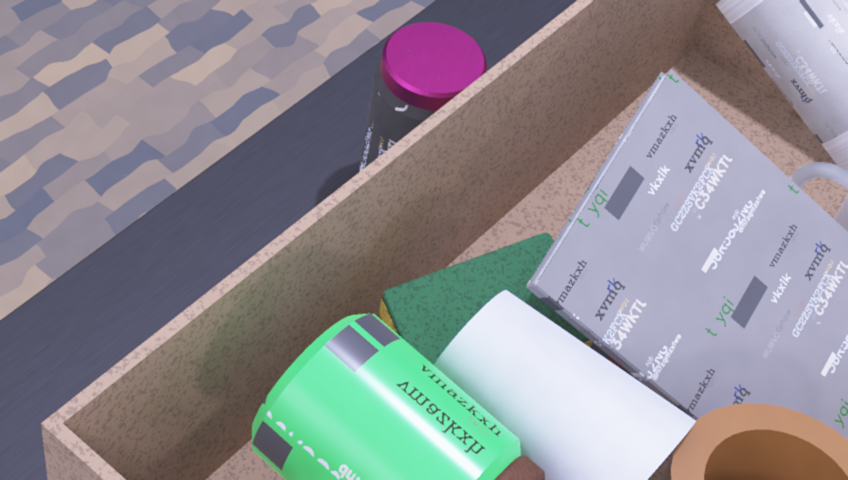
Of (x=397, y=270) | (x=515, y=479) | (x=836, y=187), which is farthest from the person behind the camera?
(x=836, y=187)

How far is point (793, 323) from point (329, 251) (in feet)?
0.838

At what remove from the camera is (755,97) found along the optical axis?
106.5 cm

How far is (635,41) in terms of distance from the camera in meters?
0.965

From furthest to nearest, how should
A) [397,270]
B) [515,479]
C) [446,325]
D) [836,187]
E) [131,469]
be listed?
1. [836,187]
2. [397,270]
3. [446,325]
4. [131,469]
5. [515,479]

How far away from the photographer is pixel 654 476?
2.815 feet

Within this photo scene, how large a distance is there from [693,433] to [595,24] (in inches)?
10.91

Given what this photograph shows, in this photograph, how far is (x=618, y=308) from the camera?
0.761 m

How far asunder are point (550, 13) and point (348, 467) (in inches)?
20.98

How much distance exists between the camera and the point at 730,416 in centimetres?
72.7

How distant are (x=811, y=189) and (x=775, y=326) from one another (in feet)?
0.794

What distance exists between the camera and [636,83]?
40.32 inches

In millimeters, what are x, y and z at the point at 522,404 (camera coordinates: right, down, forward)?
(46, 77, 701)

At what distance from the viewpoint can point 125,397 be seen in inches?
26.45

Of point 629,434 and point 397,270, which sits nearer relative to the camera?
point 629,434

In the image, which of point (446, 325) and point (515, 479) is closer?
point (515, 479)

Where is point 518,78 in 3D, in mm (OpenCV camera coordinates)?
(53, -90, 832)

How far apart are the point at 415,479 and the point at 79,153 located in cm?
128.3

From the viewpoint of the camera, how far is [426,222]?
853 mm

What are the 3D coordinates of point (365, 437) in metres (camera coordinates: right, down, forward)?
(-0.025, 0.086, 0.649)

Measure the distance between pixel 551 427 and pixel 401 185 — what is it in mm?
164

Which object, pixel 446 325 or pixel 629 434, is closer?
pixel 629 434

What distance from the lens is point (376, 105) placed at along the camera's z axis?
89.1 centimetres
